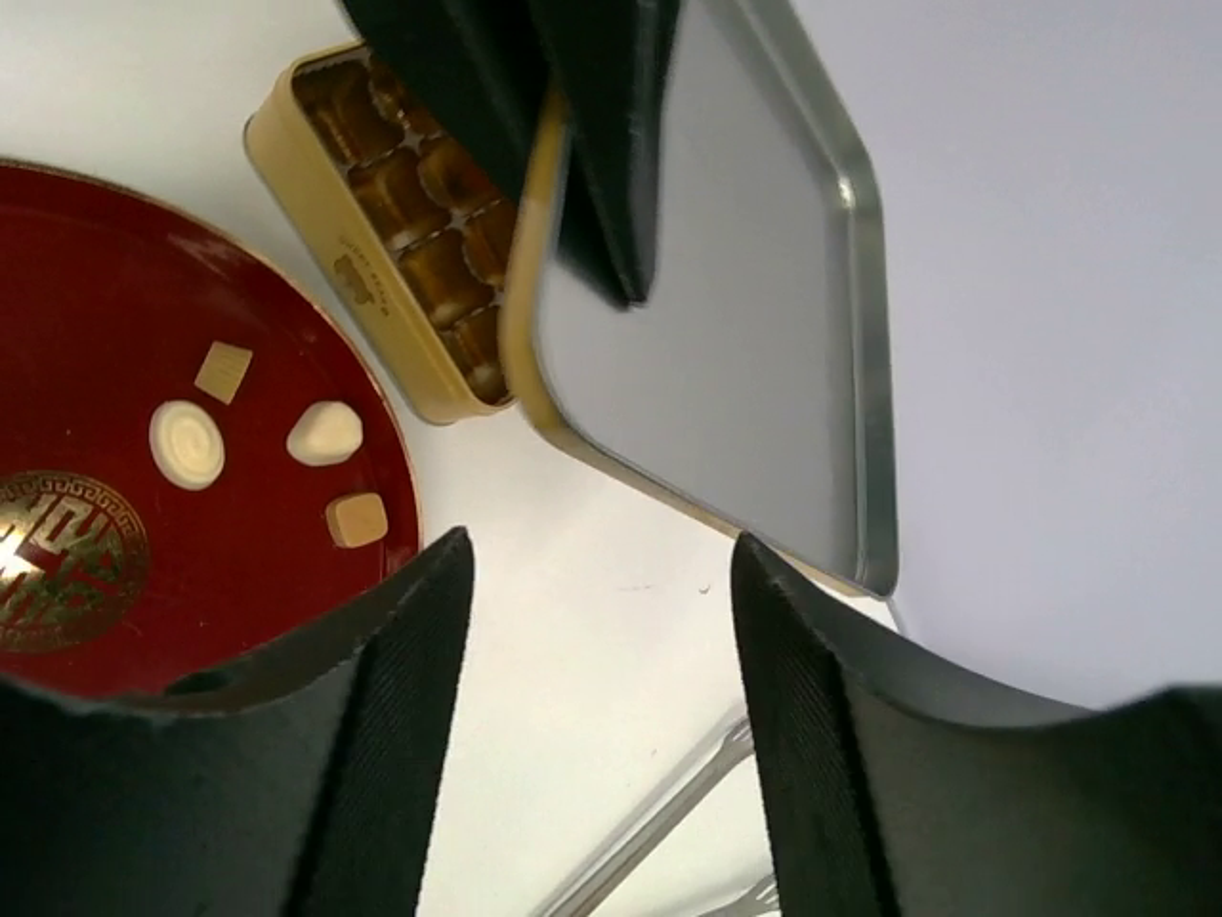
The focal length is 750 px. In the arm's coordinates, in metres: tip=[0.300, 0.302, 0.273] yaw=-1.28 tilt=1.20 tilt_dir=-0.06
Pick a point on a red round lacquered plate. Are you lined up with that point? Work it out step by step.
Red round lacquered plate: pixel (138, 581)
Where the gripper would land if lowered straight down: (233, 574)
Offset right in the picture: about -0.037 m
Offset up in the picture: about -0.005 m
Picture right, in the arm's axes = (cos(yaw), sin(yaw)) = (cos(-1.28), sin(-1.28)) = (0.287, -0.958)
Picture up, in the arm's axes = (-sin(yaw), cos(yaw)) = (0.958, 0.287)
Move = offset right * picture right + offset up * picture up = -0.037 * (0.287, -0.958) + (-0.005) * (0.958, 0.287) = (-0.015, 0.034) m
Target = tip + move = (0.300, 0.302) + (-0.015, 0.034) = (0.285, 0.336) m
Distance to move = sqrt((-0.015)^2 + 0.034^2) = 0.037 m
Lined up (within 0.02 m)? 0.037 >= 0.02, so no
